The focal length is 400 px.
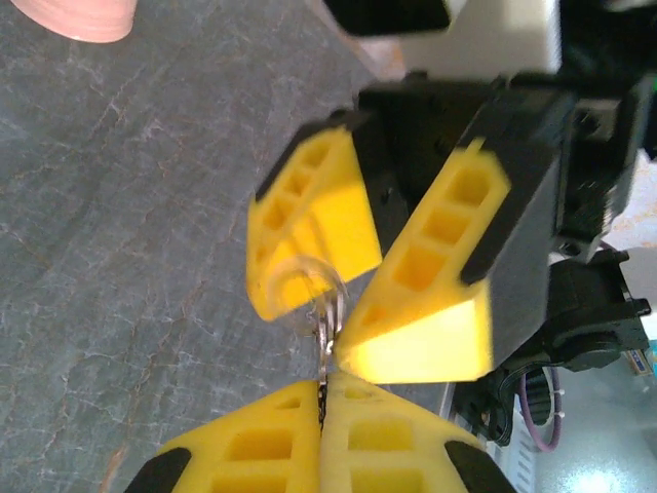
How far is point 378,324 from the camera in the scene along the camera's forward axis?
0.298 feet

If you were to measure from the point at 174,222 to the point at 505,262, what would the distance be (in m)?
0.25

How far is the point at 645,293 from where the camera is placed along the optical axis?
302mm

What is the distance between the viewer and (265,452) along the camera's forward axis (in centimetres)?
7.3

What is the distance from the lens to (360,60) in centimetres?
56.7

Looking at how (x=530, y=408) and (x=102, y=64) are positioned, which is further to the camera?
(x=530, y=408)

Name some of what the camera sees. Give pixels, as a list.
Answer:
- small silvery key [326,333]

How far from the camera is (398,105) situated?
0.14 meters

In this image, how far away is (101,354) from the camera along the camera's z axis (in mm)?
227

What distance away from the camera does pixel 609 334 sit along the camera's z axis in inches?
12.42

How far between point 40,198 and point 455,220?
0.26 metres

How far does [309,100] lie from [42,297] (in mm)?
331

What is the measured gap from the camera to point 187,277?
27.7cm

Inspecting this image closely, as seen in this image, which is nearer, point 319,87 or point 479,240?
point 479,240

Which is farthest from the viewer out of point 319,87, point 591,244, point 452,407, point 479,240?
point 319,87

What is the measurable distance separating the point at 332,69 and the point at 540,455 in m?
0.50

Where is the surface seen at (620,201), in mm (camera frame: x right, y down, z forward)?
(87, -13, 117)

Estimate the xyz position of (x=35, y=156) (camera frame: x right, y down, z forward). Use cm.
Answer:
(-18.4, -5.8, 25.5)
